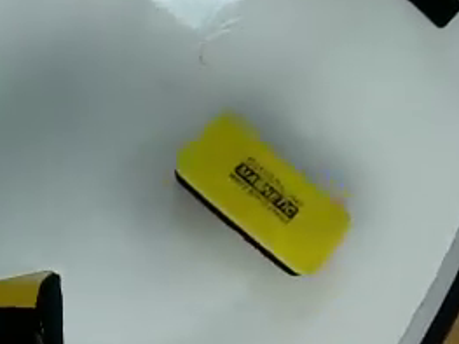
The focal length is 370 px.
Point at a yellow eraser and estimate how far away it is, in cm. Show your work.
Location: (257, 192)
Edges: (197, 139), (331, 254)
Apparent span = √((331 − 197)² + (254 − 139)²) = 177 px
Physical span ≈ 10.8 cm
Depth = focal length × physical span ÷ apparent span = 370 × 10.8 ÷ 177 = 22.6 cm
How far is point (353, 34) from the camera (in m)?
0.329
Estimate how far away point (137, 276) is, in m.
0.202
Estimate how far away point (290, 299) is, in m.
0.217
